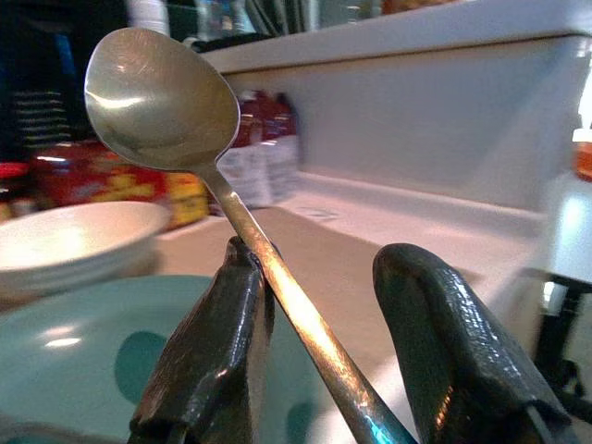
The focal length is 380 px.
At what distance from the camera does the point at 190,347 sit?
0.064 metres

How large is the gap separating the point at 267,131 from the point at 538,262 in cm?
36.6

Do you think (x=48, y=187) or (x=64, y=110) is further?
(x=64, y=110)

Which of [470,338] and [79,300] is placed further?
[79,300]

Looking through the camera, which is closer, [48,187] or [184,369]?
[184,369]

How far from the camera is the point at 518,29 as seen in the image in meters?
0.313

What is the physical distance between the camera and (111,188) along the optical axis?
407 mm

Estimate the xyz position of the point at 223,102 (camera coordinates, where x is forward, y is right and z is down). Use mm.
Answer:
(150, -31, -48)

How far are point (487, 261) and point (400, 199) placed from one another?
142mm

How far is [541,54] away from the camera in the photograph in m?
0.332

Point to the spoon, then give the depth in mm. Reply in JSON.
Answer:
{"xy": [162, 96], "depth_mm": 146}

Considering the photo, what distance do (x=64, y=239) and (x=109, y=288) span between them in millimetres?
117

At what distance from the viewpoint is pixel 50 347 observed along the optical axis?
0.750ft

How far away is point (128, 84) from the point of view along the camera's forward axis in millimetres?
144

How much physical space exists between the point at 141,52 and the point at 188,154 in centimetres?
4.7

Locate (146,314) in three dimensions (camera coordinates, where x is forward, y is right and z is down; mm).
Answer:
(257, -105, 63)

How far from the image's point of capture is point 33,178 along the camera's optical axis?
1.256 feet

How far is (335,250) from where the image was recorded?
39.6 centimetres
